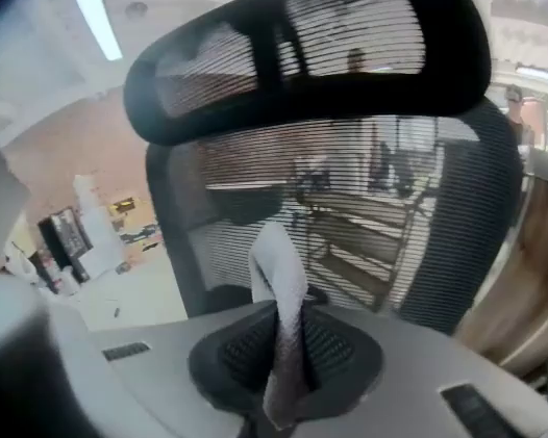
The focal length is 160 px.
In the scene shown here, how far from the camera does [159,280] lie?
1452mm

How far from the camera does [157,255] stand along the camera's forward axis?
166.3 cm

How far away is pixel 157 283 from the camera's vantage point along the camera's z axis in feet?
4.63

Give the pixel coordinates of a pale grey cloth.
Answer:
(279,290)

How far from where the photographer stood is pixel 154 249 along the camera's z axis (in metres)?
1.66

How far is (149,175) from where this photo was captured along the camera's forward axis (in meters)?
0.24
